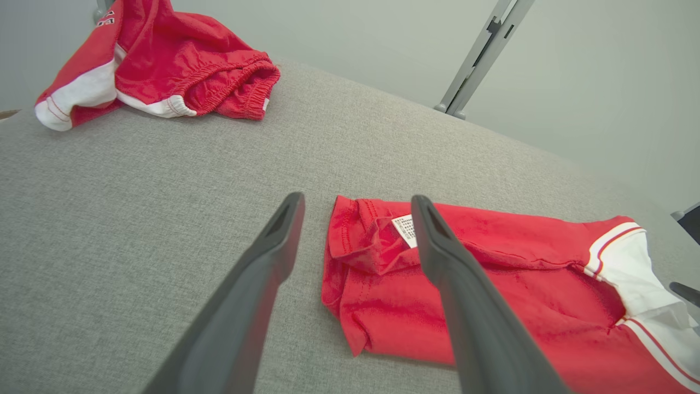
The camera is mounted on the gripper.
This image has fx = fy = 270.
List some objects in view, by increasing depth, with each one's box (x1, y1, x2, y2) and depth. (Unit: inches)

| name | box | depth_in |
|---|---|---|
| red jacket | [322, 196, 700, 393] | 10.5 |
| red jacket | [35, 0, 280, 131] | 10.7 |

